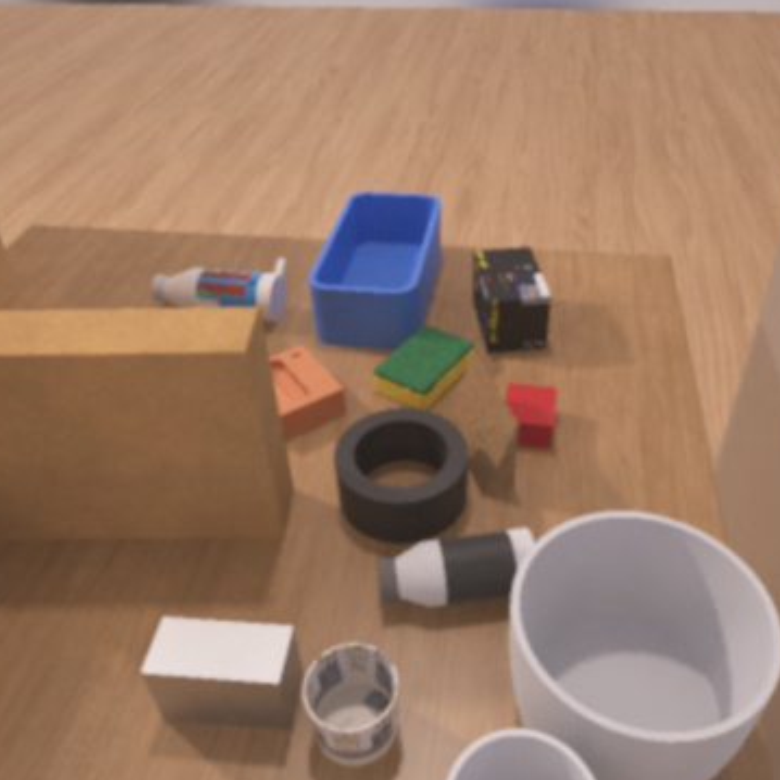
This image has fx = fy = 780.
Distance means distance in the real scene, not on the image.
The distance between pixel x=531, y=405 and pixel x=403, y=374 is 126 millimeters.
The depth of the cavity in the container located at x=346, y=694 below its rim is 44 millimeters.
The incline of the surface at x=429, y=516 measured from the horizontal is 90 degrees.
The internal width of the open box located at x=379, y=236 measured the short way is 99 millimeters.
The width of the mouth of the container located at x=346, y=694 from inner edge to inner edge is 55 millimeters.
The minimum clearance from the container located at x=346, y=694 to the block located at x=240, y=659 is 13 millimeters.
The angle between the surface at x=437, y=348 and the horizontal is 0 degrees.
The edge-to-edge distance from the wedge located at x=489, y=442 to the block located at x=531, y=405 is 9 millimeters.
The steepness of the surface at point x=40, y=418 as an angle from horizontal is 90 degrees.
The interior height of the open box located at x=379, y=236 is 64 millimeters.
